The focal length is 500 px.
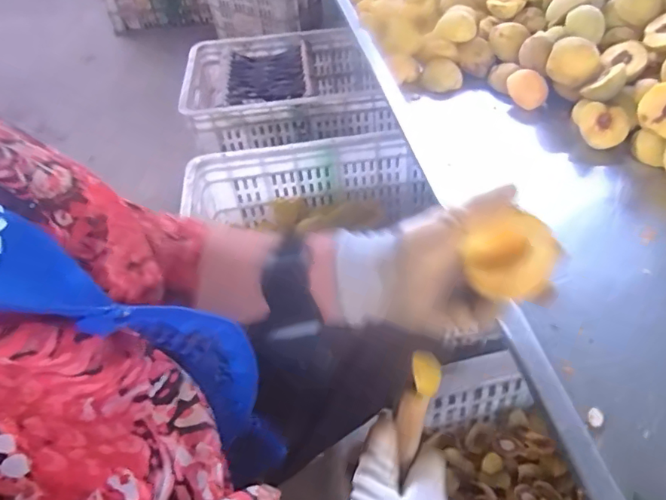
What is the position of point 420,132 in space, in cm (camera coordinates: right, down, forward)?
(12.8, -17.2, 71.5)

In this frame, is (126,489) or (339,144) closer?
(126,489)

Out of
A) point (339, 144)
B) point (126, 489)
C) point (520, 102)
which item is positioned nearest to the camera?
point (126, 489)

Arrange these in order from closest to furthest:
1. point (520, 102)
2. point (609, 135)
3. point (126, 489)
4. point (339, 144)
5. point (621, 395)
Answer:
point (126, 489)
point (621, 395)
point (609, 135)
point (520, 102)
point (339, 144)

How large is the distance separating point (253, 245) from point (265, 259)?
1.5cm

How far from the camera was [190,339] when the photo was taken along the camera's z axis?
0.984ft

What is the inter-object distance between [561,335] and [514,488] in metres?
0.254

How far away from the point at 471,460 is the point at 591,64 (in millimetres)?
552

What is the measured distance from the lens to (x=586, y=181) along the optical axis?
0.598 meters

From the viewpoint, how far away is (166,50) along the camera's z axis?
1.847 metres

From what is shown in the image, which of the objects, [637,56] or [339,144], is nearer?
[637,56]

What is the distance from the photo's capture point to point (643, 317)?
0.476 m

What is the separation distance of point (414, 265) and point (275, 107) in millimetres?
751

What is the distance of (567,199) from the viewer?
586 mm

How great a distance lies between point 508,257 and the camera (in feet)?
1.171

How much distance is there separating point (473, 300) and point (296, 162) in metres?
0.623

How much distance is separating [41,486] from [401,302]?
230mm

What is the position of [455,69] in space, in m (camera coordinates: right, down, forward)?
(0.197, -0.290, 0.776)

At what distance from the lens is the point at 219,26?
166.9 cm

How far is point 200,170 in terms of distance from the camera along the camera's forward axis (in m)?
0.916

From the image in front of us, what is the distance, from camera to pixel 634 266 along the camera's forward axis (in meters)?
0.512

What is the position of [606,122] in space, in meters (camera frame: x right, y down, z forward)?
(0.369, -0.171, 0.636)
